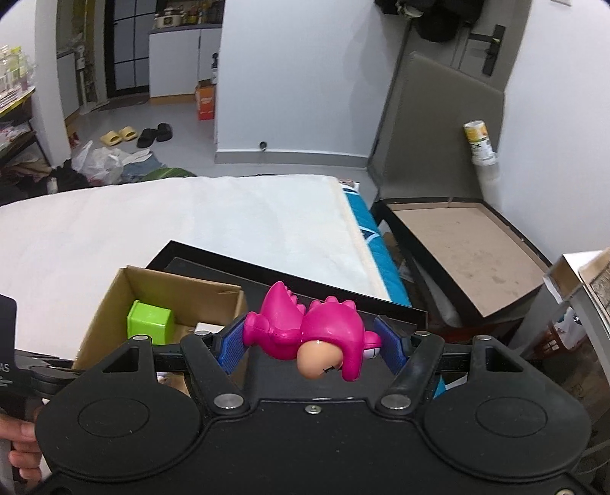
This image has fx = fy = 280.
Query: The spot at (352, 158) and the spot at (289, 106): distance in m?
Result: 0.522
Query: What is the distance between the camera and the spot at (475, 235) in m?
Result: 0.658
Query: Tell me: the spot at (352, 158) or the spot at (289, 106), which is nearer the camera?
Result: spot at (289, 106)
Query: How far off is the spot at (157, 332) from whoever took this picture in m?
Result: 0.290
